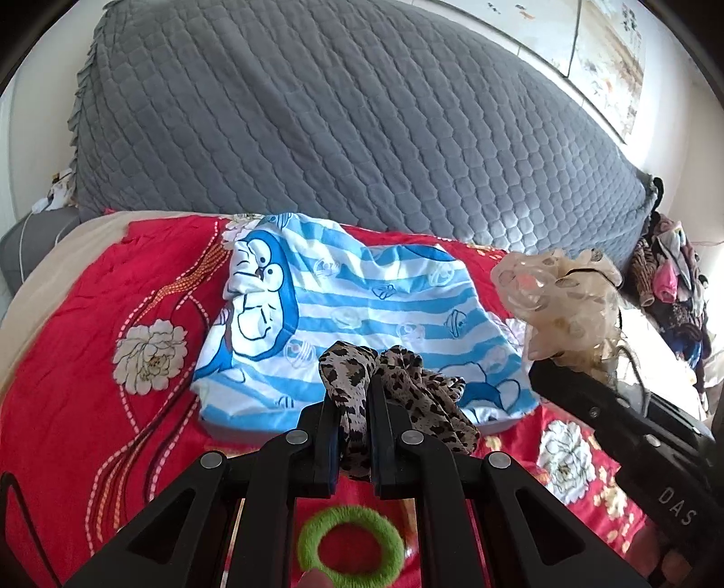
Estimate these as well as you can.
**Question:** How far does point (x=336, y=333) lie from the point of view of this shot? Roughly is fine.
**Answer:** 32 cm

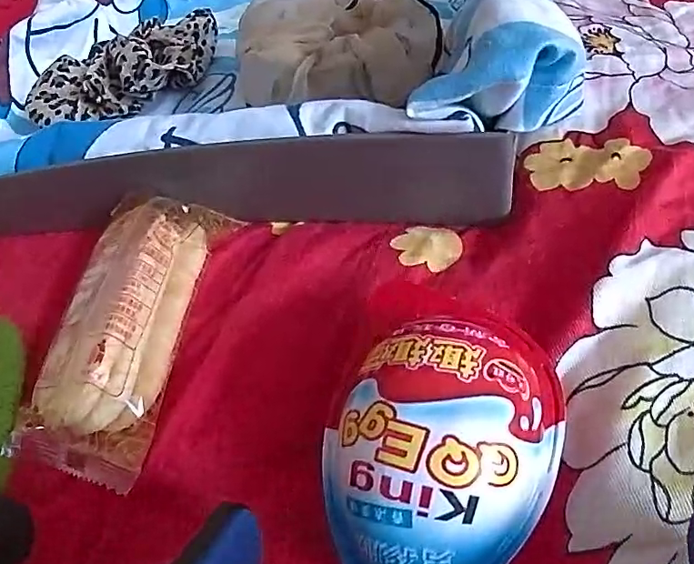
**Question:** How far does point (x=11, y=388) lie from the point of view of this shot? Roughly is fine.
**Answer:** 16 cm

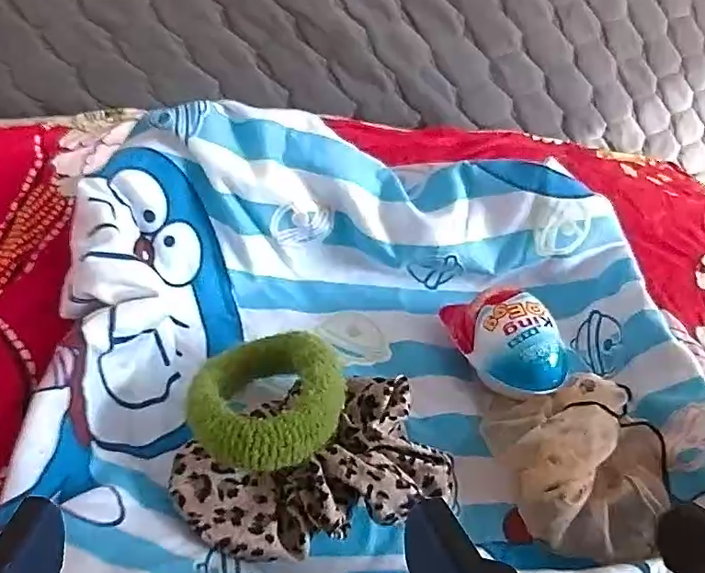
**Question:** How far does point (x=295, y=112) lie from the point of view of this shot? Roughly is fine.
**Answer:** 29 cm

